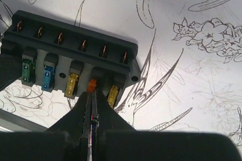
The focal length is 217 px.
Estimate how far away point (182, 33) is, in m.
0.148
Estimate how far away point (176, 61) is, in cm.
16.2
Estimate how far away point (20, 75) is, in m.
0.153
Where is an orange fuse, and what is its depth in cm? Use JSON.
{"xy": [93, 84], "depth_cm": 14.3}
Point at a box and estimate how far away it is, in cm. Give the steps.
Pixel: (74, 48)
Endpoints: (2, 41), (138, 80)
Size in the image = √((138 − 2)² + (80 − 41)²) = 141 px
True size ≈ 10.1 cm
Depth = focal length × true size / size in the image = 217 × 10.1 / 141 = 15.5 cm
